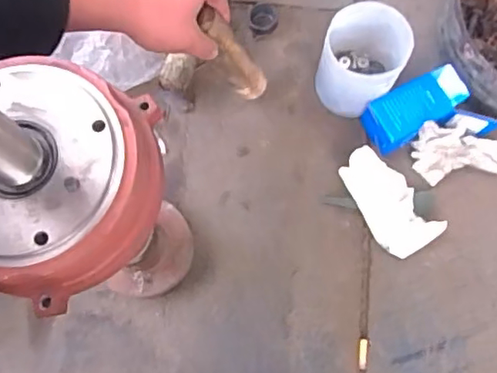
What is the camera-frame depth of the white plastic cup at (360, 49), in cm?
68.0
